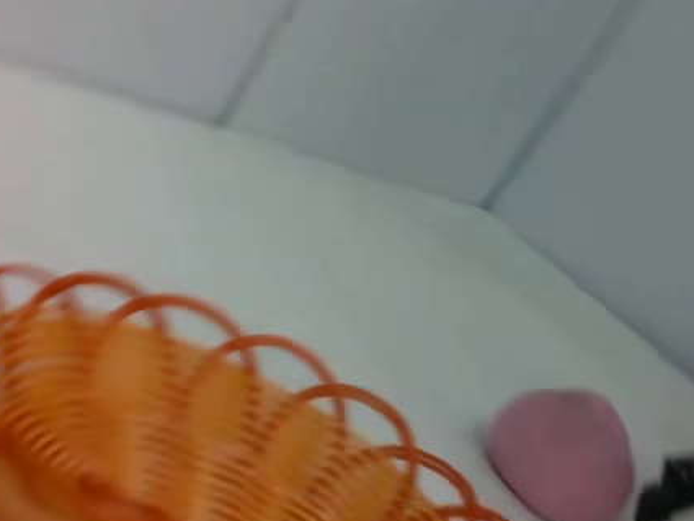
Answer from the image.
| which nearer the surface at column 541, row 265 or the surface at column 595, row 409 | the surface at column 595, row 409 |
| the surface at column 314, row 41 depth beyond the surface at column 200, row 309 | 0.269 m |
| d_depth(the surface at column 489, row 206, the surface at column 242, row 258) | 0.463 m |
